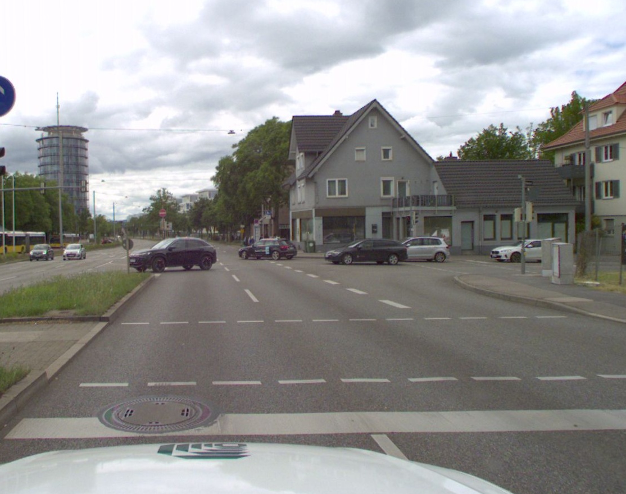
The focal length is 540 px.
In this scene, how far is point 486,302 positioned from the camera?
13.6 m

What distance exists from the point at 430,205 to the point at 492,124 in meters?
17.5

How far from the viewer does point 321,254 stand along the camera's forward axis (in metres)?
42.2

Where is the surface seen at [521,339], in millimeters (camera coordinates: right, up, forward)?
(2866, -1322, 8746)

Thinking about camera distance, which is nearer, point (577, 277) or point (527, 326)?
point (527, 326)

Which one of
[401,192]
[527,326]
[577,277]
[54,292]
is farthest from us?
[401,192]

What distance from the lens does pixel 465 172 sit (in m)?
45.4

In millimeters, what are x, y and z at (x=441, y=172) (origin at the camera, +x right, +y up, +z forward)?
(9270, 5735, 45071)

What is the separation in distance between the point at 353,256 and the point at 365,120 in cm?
1763

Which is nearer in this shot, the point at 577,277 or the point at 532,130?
the point at 577,277

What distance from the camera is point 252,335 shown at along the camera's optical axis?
8.49 meters

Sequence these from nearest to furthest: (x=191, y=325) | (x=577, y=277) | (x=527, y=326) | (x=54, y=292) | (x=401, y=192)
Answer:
(x=191, y=325) → (x=527, y=326) → (x=54, y=292) → (x=577, y=277) → (x=401, y=192)

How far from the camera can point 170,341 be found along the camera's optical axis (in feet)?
25.9

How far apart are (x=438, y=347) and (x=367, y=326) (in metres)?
1.71

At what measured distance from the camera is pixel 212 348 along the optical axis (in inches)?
289

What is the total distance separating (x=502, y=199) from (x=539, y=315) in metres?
33.8

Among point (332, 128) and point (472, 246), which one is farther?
point (332, 128)

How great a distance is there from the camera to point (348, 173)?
45.2 metres

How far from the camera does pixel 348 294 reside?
49.5ft

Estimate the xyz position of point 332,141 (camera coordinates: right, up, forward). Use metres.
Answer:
(1.22, 8.99, 48.02)

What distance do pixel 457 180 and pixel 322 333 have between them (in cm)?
3776

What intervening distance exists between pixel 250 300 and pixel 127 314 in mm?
3420

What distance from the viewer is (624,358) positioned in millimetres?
7631
